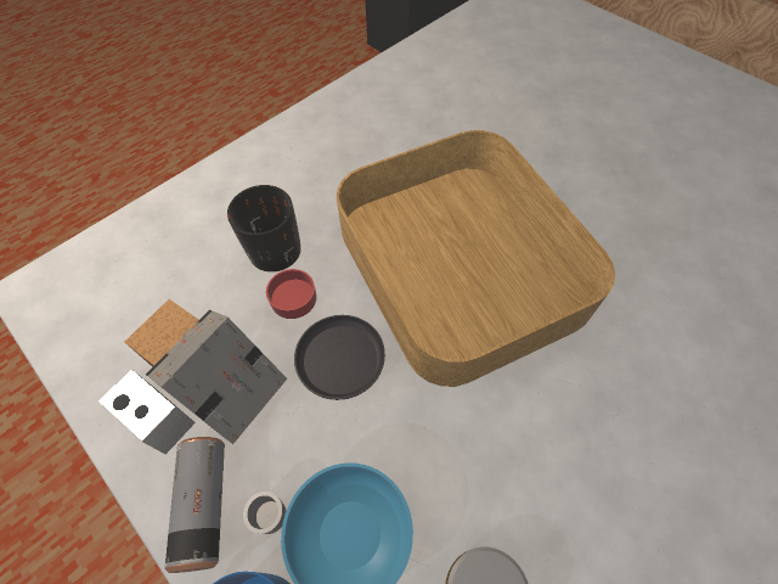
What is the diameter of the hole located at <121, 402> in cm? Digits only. 2.0
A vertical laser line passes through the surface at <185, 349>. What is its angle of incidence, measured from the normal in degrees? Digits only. 31
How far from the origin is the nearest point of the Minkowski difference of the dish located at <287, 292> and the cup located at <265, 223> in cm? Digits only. 1.8
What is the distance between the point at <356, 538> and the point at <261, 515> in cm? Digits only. 11.3
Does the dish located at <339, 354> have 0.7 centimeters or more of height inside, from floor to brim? yes
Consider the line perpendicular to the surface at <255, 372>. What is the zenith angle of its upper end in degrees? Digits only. 59
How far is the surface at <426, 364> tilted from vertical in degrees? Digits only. 0
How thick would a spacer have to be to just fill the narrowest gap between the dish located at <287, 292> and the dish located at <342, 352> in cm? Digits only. 2.8
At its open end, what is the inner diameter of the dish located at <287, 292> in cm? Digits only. 6.5
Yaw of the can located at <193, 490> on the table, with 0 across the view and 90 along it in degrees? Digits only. 83
